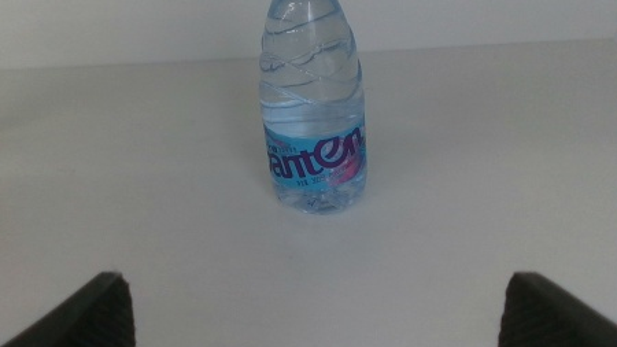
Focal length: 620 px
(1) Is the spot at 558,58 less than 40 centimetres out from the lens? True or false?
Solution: False
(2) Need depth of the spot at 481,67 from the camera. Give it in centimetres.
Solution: 58.4 centimetres
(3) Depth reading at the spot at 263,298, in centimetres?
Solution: 35.3 centimetres
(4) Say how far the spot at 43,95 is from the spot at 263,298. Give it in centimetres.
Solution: 38.5 centimetres
